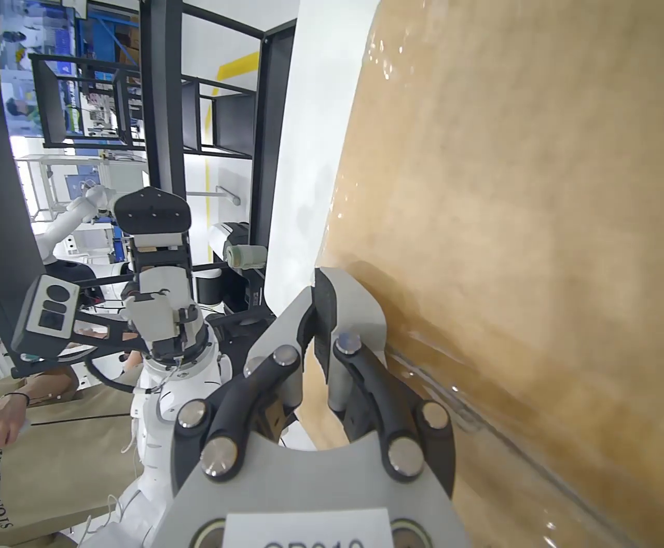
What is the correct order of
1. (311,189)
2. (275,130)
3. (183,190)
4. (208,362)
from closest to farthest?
(208,362)
(311,189)
(183,190)
(275,130)

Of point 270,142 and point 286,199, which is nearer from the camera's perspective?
point 286,199

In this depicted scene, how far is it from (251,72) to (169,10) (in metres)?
1.472

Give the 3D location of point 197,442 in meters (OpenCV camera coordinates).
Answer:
(-0.033, 0.044, 0.067)

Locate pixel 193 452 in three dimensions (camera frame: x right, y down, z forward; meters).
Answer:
(-0.033, 0.046, 0.065)

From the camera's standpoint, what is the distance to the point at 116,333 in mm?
248

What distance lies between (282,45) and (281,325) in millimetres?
936

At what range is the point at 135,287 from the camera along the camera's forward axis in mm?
221

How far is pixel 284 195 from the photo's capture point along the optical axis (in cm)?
46.1

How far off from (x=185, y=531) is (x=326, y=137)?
0.391 m

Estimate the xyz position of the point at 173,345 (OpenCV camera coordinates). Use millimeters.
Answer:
(-143, 69, 245)

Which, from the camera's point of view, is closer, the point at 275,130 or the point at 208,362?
the point at 208,362

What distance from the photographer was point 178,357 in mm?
261

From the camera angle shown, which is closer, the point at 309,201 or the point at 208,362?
the point at 208,362

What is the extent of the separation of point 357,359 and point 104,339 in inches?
10.83

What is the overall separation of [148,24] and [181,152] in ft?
1.397

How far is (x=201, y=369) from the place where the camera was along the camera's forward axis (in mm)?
294

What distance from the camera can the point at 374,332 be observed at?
9.7cm

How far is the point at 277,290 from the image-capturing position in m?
0.532

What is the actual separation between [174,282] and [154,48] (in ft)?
2.320

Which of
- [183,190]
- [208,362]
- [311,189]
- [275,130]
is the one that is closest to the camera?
[208,362]

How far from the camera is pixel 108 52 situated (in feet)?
7.647

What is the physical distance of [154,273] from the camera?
22.5cm
